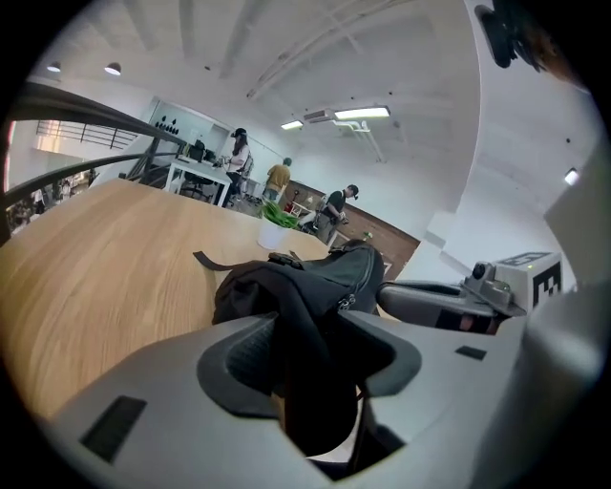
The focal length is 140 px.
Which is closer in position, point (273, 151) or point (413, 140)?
point (413, 140)

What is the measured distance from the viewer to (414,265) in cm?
225.1

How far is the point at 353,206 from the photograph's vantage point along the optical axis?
11.218 ft

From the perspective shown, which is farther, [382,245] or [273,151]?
[273,151]

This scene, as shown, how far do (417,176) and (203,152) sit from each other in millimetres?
4562

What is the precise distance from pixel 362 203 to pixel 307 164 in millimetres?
2682

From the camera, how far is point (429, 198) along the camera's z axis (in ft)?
7.41

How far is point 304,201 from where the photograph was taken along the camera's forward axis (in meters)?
4.29

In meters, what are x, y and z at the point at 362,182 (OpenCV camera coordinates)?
(1.406, -1.507, 3.309)

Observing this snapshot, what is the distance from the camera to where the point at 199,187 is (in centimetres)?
260.3

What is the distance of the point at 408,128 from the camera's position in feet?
6.39

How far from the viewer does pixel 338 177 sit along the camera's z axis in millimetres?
3806

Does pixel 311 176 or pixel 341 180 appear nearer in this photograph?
pixel 341 180

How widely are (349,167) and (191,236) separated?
4148mm

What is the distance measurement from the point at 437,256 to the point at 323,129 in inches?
171.25

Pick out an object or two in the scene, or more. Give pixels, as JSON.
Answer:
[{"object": "backpack", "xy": [314, 278]}]

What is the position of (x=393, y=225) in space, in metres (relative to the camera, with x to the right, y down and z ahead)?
(1.833, -0.362, 2.727)

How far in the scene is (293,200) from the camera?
494.2 cm
